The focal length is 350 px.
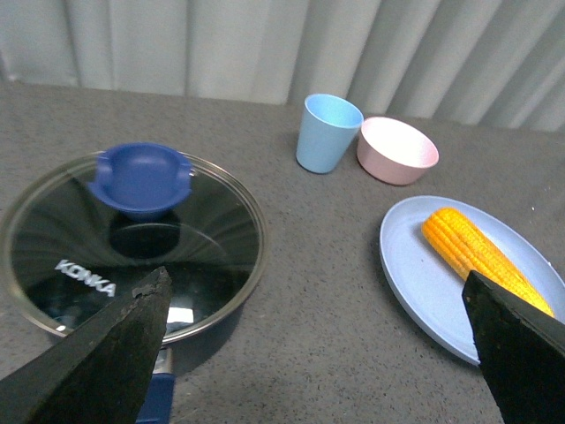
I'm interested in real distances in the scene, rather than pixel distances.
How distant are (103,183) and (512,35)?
725mm

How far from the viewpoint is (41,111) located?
0.437m

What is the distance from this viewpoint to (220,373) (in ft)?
0.885

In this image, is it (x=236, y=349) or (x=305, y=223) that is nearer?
(x=236, y=349)

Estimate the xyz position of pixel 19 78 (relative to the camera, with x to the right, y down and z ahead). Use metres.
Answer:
(-0.348, -0.185, 0.464)

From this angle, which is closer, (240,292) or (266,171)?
(240,292)

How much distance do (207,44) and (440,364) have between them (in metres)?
0.491

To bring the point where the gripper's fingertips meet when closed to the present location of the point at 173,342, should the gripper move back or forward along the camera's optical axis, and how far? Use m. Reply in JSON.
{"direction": "forward", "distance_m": 0.091}

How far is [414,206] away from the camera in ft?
1.439

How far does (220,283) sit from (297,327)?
117mm

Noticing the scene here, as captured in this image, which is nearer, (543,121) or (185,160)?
(185,160)

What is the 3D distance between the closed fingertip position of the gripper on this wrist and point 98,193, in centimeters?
14.7

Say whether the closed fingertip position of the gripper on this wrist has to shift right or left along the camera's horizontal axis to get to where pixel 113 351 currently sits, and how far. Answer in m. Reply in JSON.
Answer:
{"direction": "left", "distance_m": 0.045}

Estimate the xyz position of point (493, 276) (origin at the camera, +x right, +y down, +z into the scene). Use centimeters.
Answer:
(21.2, 5.8, 34.9)

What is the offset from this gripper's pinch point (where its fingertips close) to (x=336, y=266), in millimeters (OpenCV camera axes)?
(48, 33, 273)

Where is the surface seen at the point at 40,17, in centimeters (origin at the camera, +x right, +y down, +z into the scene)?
(-28.7, -23.8, 41.5)

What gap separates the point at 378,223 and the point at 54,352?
0.405 meters

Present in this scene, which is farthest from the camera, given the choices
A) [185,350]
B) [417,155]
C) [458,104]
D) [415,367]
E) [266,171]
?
[458,104]

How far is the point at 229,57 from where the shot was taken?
20.34 inches

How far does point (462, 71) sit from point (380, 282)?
0.506 meters

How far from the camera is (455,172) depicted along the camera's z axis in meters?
0.583

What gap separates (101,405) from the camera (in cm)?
7.0

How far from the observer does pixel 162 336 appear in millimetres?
96

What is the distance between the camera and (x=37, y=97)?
0.454m

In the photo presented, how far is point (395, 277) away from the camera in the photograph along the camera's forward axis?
36.6 cm

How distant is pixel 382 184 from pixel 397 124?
0.115m

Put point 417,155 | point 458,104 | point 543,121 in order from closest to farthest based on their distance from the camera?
point 417,155
point 458,104
point 543,121
